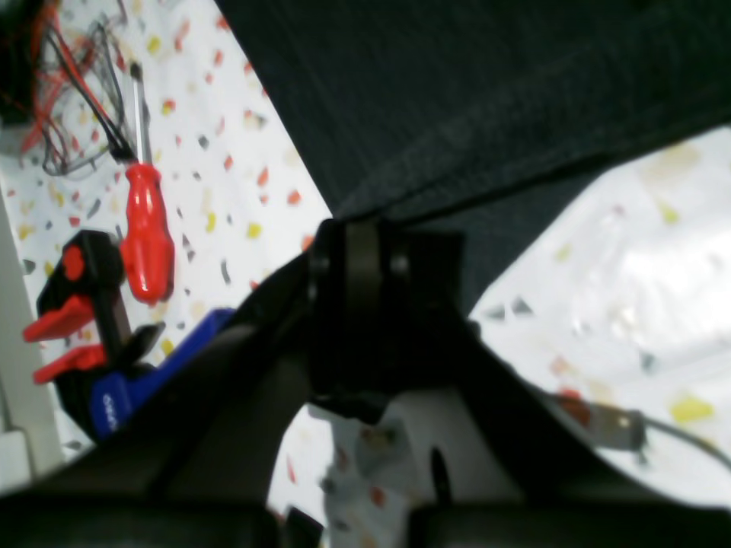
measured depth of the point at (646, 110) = 0.144 meters
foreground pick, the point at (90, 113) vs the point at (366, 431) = The point at (366, 431)
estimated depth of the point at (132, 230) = 0.249 meters
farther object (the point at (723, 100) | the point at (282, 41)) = The point at (282, 41)
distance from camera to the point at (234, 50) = 0.238 meters
